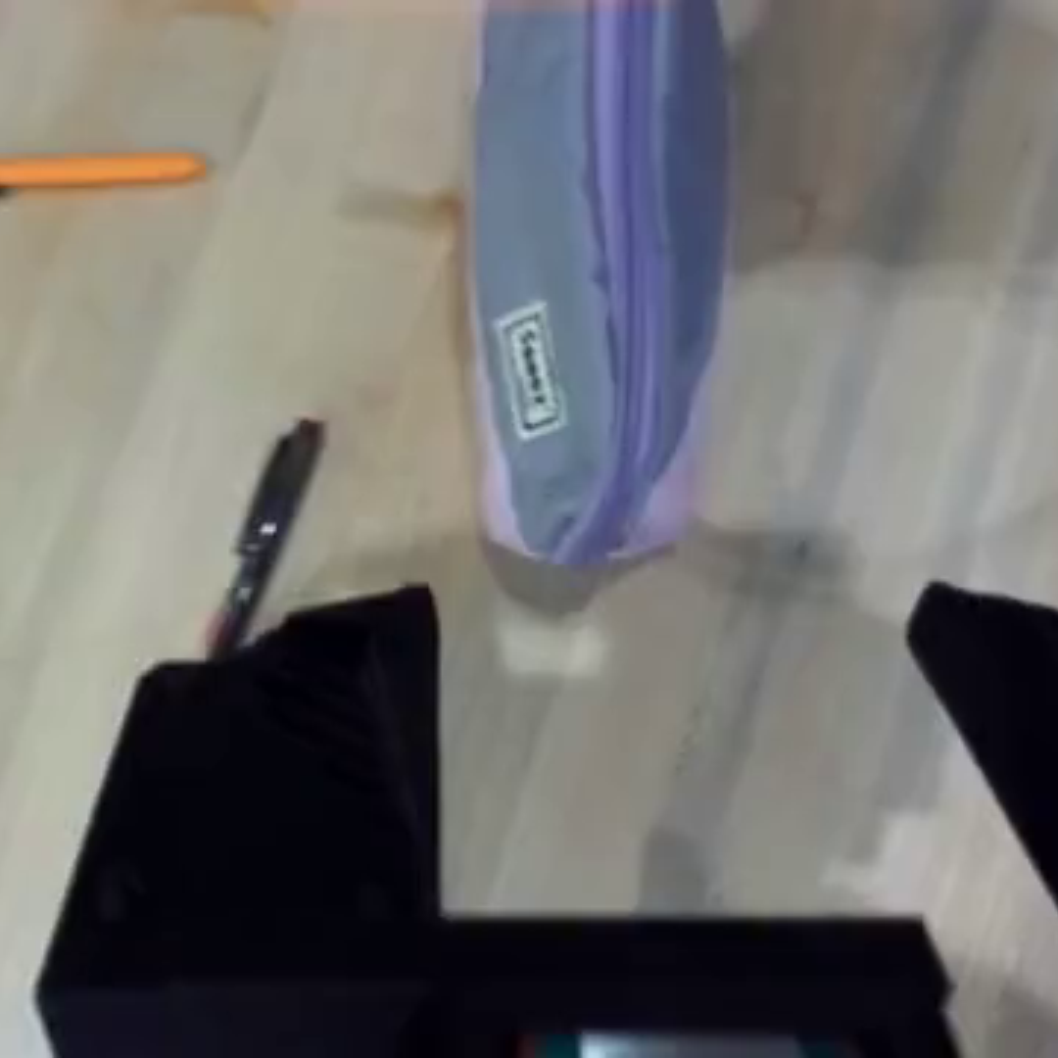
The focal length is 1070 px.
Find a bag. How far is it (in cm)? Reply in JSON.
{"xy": [601, 113], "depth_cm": 29.6}
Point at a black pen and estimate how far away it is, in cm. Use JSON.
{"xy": [301, 445], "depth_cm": 39.0}
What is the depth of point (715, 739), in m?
0.367
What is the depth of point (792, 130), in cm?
38.5
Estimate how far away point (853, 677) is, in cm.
36.4
